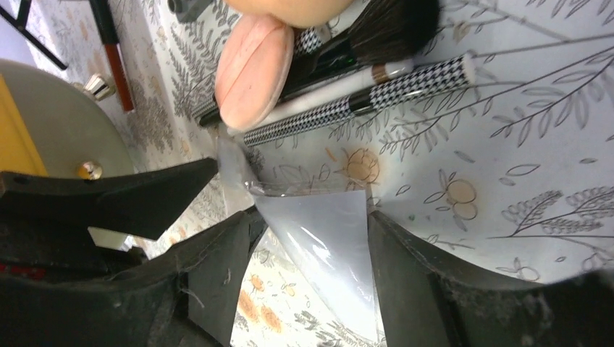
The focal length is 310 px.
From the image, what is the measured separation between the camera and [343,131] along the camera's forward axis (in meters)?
0.146

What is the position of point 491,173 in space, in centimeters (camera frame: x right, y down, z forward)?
(6.3, -0.1, 10.7)

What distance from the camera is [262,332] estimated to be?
0.306 meters

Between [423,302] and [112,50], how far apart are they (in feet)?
1.095

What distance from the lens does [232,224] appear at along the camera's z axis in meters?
0.119

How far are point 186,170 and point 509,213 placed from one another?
187mm

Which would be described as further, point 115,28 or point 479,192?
point 115,28

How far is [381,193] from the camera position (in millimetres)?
143

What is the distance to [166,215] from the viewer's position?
0.223 metres

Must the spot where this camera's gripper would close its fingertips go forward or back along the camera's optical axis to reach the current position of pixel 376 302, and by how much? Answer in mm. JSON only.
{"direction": "forward", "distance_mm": 20}

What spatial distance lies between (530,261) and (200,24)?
0.208 m

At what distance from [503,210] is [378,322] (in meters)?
0.102

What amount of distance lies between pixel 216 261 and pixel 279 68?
78mm

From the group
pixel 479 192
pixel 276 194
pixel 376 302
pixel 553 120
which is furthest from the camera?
pixel 276 194

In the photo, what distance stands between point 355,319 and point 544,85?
5.90 inches

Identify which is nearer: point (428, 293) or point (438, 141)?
point (428, 293)

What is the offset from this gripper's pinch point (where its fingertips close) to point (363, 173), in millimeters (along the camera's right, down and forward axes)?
(26, -20, -4)

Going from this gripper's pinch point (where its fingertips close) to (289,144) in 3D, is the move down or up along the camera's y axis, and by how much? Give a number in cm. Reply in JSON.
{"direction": "up", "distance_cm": 3.6}

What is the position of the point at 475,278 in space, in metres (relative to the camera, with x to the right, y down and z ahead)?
(0.035, 0.022, 0.066)

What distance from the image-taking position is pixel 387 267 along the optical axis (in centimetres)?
11.1

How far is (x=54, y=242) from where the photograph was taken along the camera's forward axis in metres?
0.162

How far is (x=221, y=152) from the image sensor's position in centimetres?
22.8

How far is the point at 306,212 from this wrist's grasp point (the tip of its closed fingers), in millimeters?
10

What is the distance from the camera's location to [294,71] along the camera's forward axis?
0.141m

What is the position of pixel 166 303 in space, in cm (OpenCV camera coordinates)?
(-3.0, 2.6, 6.4)

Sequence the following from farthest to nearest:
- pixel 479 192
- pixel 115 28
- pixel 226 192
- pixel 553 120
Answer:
pixel 115 28 → pixel 226 192 → pixel 479 192 → pixel 553 120

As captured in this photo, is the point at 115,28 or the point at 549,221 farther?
the point at 115,28
